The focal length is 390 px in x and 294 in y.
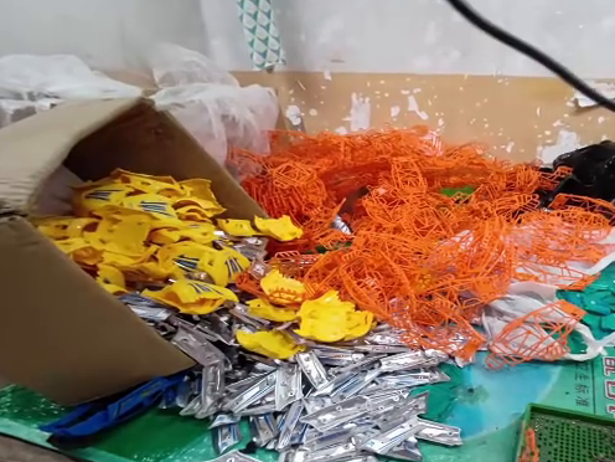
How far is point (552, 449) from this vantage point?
0.26m

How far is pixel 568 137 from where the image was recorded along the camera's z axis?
0.76m

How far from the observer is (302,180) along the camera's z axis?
0.69 m

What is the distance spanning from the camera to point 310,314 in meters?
0.45

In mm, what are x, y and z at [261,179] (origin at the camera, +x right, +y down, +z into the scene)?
(-69, -113, 769)

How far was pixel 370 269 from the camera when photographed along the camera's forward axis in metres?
0.51

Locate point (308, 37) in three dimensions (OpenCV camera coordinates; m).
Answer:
(0.020, -0.511, 0.935)

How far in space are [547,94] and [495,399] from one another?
2.530 ft

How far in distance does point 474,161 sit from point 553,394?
604mm

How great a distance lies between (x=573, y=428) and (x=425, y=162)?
0.63 meters

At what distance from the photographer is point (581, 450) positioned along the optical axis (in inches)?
9.77

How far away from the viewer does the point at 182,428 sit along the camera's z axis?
0.39m

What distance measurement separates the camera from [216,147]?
0.71 m

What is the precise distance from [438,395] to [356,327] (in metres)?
0.13

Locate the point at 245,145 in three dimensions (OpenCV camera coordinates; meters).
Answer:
(-0.091, -0.186, 0.778)

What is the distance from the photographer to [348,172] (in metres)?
0.77
